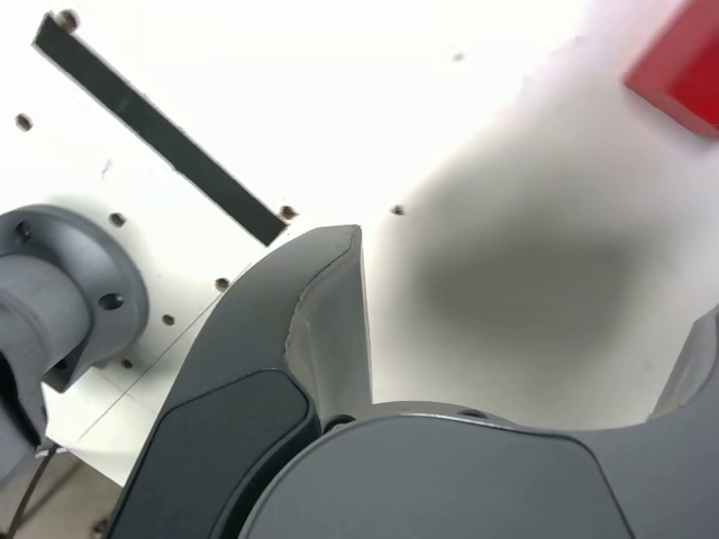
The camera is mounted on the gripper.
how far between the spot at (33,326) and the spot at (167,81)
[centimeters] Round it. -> 14 centimeters
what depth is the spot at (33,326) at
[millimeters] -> 224 millimeters
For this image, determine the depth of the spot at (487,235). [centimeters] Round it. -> 22 centimeters
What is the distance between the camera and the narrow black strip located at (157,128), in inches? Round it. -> 9 inches
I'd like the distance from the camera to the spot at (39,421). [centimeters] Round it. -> 22 centimeters
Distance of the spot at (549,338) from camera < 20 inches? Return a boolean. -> True
